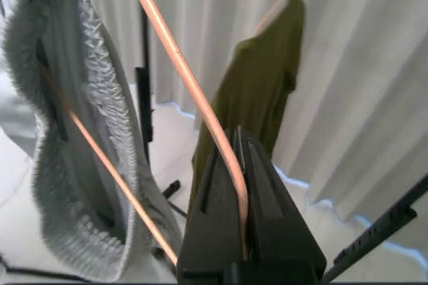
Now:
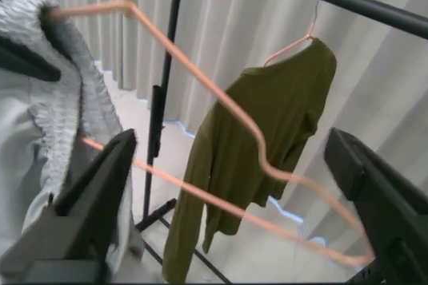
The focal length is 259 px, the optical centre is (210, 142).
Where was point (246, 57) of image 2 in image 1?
[231, 26]
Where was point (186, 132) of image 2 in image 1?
[181, 112]
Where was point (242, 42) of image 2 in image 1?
[225, 9]
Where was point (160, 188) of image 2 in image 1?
[162, 171]
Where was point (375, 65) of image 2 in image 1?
[368, 15]
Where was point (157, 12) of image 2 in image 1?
out of view
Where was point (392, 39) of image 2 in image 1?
out of view
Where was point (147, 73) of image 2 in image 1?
[133, 56]
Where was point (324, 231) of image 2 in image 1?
[331, 192]
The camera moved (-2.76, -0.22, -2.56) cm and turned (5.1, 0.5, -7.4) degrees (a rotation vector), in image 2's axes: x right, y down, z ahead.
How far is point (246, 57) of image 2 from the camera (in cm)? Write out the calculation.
Match in image 1: (231, 26)
Lens distortion: small
Corrected for the turn = (231, 26) rotated by (-5.1, -0.5, 7.4) degrees = (241, 56)
Parallax in x = 241 - 246 = -5 px, too small to triangulate
Estimated depth: about 133.1 cm
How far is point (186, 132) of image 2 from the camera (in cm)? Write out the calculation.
Match in image 1: (181, 112)
Lens distortion: small
Corrected for the turn = (181, 112) rotated by (-5.1, -0.5, 7.4) degrees = (182, 132)
Parallax in x = 182 - 186 = -4 px, too small to triangulate
Estimated depth: about 192.3 cm
